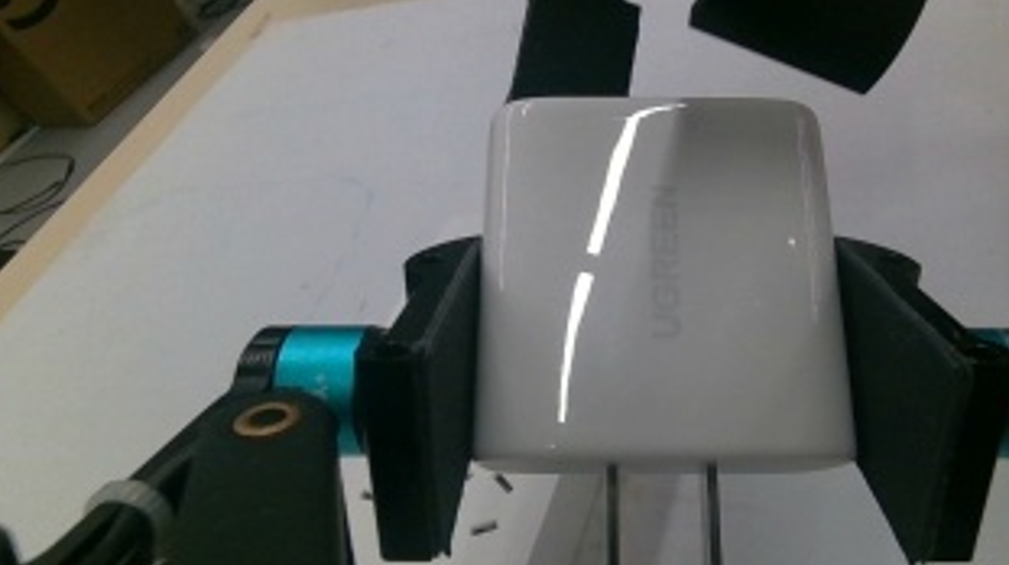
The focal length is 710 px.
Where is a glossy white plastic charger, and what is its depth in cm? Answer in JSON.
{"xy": [663, 365], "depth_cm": 7.9}
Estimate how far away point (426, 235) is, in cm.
32.5
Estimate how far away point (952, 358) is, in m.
0.06
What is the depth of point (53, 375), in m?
0.33
